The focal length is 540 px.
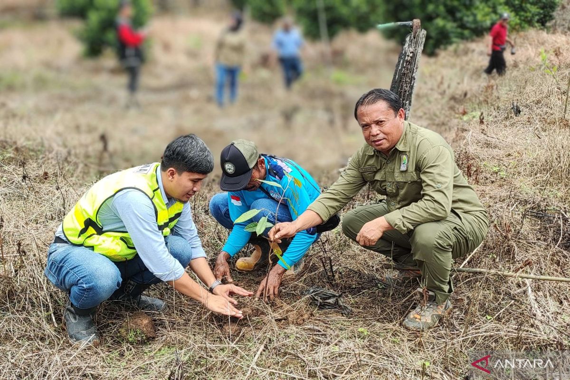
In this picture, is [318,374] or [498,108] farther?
[498,108]

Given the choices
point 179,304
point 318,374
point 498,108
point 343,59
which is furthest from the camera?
point 343,59

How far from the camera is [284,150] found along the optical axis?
887cm

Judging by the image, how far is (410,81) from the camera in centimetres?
414

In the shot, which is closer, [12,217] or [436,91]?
[12,217]

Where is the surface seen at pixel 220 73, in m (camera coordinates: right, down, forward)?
(-1.33, -2.40, 11.05)

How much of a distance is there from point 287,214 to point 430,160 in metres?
1.09

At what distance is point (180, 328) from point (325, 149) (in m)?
6.02

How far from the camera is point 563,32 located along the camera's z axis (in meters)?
5.26

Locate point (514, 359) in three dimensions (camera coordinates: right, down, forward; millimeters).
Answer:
(1228, 910, 2873)

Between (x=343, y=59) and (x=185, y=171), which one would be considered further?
(x=343, y=59)

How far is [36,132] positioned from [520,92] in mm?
5228

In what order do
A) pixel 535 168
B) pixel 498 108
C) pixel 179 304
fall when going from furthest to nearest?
1. pixel 498 108
2. pixel 535 168
3. pixel 179 304

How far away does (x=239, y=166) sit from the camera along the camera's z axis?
3.29 metres

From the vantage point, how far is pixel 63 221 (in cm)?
305

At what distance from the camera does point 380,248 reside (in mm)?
3465

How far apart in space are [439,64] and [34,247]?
513cm

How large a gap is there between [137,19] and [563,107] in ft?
44.0

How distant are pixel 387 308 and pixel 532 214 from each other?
52.1 inches

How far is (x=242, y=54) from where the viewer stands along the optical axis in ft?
35.4

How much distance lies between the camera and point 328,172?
6.30m

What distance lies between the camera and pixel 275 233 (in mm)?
3225

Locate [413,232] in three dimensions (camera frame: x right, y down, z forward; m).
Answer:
(0.74, 0.24, 3.10)
